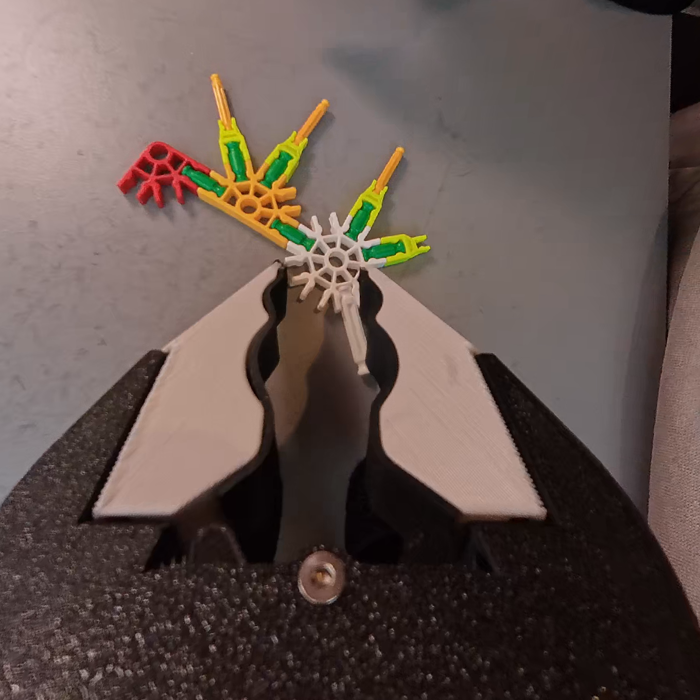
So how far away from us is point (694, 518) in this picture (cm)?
It's about 14.9cm away.
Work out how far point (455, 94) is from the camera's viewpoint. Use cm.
Close to 18.0cm.
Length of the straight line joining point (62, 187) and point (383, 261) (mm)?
Close to 120mm.
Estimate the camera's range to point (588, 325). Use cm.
The camera is 17.8cm from point (588, 325).
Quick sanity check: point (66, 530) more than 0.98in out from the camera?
yes
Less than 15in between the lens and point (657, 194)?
yes
